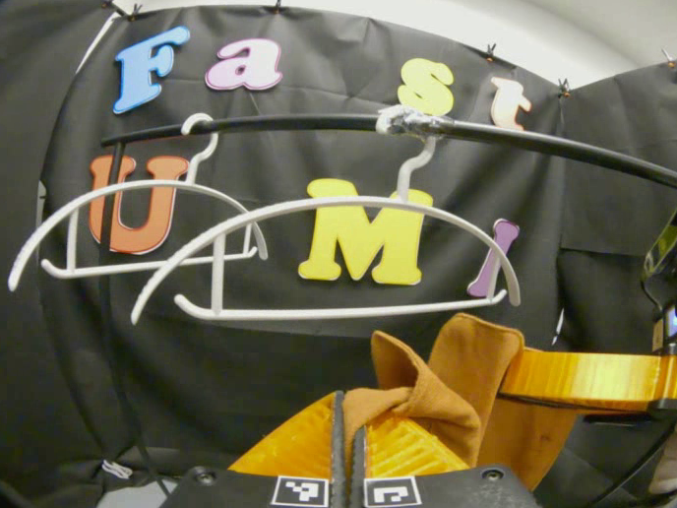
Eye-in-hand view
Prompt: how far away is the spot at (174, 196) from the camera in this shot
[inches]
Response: It's 27.7 in away.

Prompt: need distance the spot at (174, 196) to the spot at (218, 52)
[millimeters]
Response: Estimated: 500 mm.

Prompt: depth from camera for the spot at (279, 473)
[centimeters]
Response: I'd estimate 7.2 cm.

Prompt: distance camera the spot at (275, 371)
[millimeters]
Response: About 788 mm from the camera.

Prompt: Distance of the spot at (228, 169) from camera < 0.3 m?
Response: no

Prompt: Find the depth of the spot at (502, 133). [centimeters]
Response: 20.6 cm, roughly.

